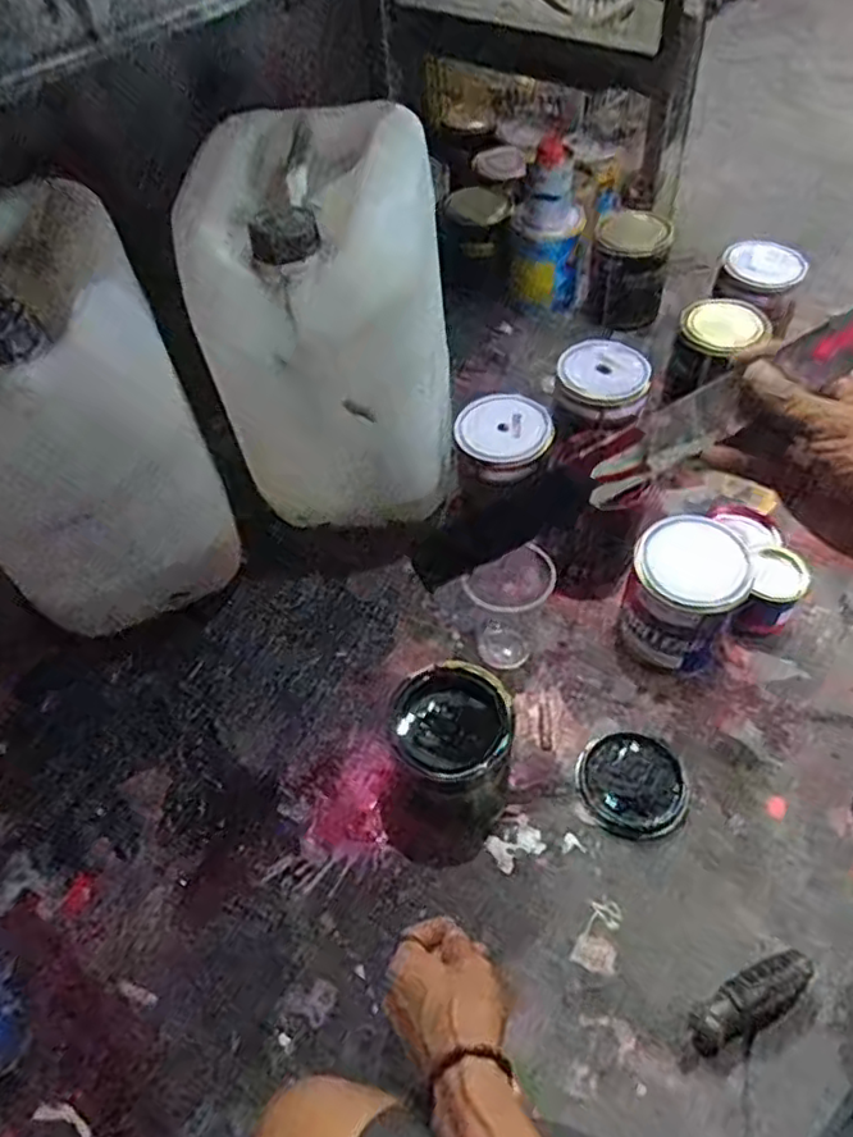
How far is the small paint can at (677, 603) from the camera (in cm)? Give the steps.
Endpoints: (703, 515), (665, 671)
Actual size ≈ 15.9 cm
Size in pixels = √((703 − 665)² + (671 − 515)²) = 161 px
Focal length ≈ 760 px
Distance = focal length × actual size / size in pixels = 760 × 15.9 / 161 = 75.1 cm
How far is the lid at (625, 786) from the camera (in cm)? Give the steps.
Endpoints: (574, 785), (688, 785)
Actual size ≈ 10.9 cm
Size in pixels = 688 − 574 = 114 px
Distance = focal length × actual size / size in pixels = 760 × 10.9 / 114 = 72.7 cm
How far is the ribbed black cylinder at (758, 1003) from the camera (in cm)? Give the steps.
Endpoints: (695, 1050), (807, 956)
Actual size ≈ 11.7 cm
Size in pixels = √((807 − 695)² + (1050 − 956)²) = 146 px
Distance = focal length × actual size / size in pixels = 760 × 11.7 / 146 = 60.9 cm
